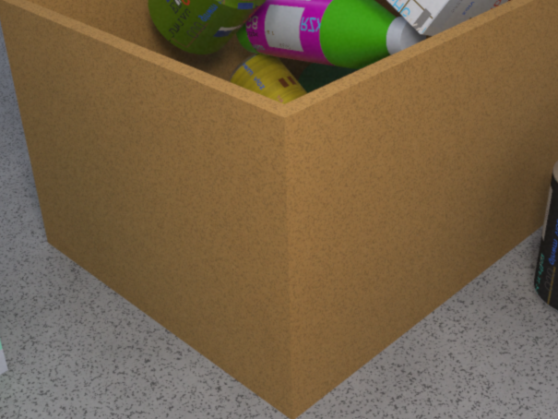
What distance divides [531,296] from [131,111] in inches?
13.32

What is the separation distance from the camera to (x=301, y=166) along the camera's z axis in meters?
0.450

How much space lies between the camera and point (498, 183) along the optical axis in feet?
2.074

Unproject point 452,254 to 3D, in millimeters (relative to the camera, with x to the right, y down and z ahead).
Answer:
(130, 33, 621)

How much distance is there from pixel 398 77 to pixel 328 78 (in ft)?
1.013

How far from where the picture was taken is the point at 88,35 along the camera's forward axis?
53.4cm

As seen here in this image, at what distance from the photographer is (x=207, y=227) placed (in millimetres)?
523

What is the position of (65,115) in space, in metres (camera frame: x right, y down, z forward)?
(-0.155, -0.068, 0.601)

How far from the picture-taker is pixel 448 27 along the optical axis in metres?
0.587

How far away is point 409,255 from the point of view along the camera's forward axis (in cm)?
57.4

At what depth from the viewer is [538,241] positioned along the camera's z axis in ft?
2.318

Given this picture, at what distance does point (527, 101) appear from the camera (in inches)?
24.26

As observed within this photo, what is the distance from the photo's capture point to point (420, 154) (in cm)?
53.4

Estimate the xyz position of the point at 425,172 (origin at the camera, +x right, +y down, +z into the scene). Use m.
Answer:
(0.097, -0.025, 0.547)

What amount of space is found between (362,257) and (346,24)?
0.612ft
